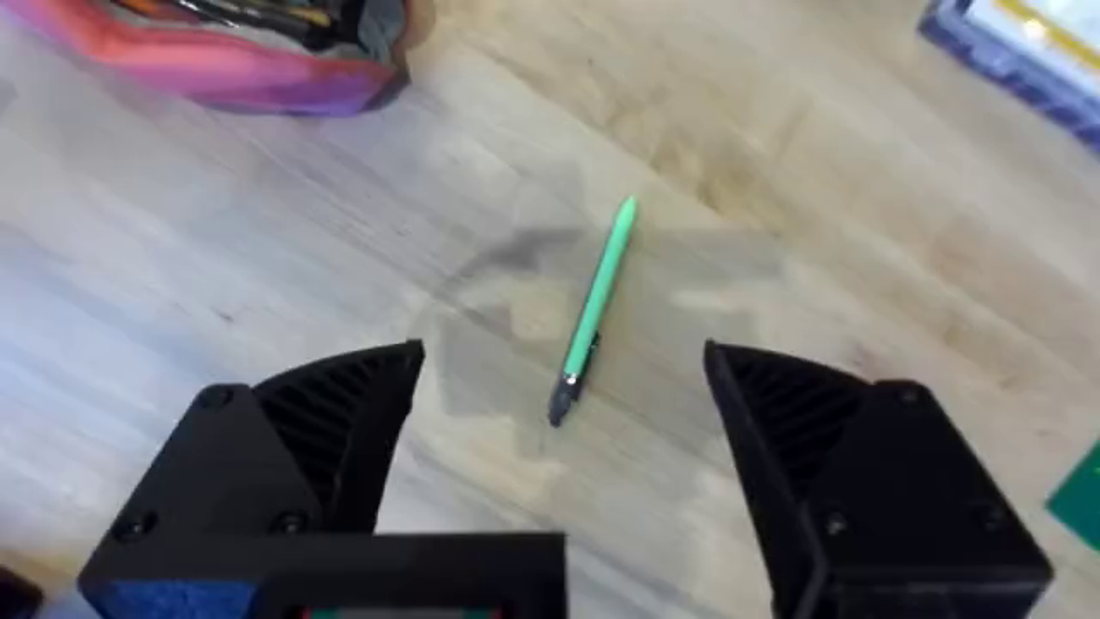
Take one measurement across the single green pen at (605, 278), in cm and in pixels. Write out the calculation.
Real size ≈ 14.6 cm
Edges: (555, 426), (633, 198)
Size in the image = √((633 − 555)² + (426 − 198)²) = 241 px
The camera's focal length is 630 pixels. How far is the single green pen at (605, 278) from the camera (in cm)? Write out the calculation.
Distance from the camera = focal length × real size / size in the image = 630 × 14.6 / 241 = 38.2 cm
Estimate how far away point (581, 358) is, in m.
0.378
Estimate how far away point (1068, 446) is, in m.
0.415
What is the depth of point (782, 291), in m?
0.394
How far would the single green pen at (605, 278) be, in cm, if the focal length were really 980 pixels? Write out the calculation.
Distance from the camera = focal length × real size / size in the image = 980 × 14.6 / 241 = 59.4 cm
